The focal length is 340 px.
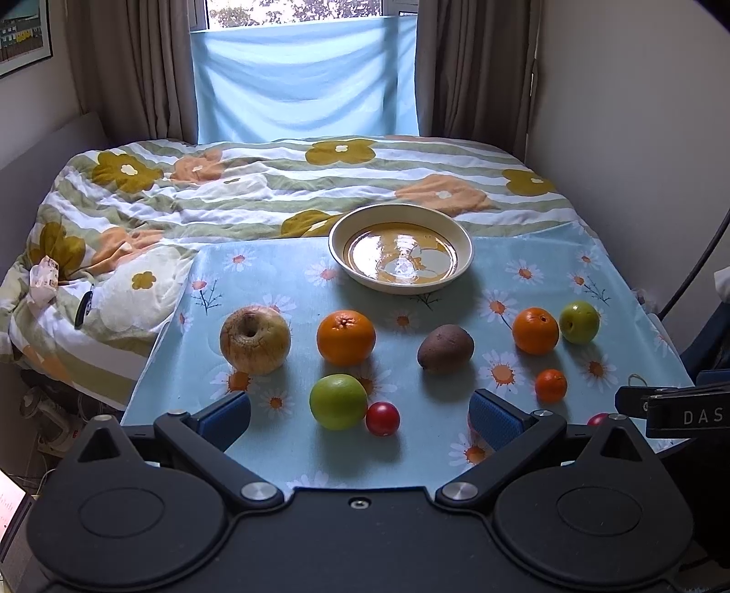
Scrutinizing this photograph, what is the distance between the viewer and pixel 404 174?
107.2 cm

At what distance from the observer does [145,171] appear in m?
1.07

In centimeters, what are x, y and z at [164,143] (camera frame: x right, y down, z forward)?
(-92.2, -81.7, 126.6)

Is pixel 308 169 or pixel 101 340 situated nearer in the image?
pixel 101 340

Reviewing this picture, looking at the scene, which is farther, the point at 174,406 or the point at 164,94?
the point at 164,94

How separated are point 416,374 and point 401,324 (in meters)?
0.07

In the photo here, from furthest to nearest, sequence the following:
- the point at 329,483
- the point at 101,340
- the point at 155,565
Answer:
the point at 101,340
the point at 329,483
the point at 155,565

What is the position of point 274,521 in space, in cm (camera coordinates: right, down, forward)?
(-1.5, 3.8, 5.3)

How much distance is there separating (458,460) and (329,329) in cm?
17.8

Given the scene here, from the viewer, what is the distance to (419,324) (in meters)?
0.40

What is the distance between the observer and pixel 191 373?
350 mm

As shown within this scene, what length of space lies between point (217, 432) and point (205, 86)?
1.82 meters

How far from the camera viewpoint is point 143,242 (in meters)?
0.86

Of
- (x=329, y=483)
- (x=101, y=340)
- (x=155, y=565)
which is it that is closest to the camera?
(x=155, y=565)

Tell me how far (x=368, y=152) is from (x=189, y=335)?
1.02 metres

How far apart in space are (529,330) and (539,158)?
1359 millimetres

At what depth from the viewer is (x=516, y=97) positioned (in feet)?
4.05

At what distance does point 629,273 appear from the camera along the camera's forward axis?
84.5 centimetres

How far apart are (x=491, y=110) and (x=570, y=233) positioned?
117.4 centimetres

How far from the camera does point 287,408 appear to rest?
32.4 centimetres

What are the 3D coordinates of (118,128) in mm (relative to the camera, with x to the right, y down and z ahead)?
(-1205, -941, 1184)

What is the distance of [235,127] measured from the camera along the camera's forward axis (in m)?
1.48

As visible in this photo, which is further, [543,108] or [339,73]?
[339,73]
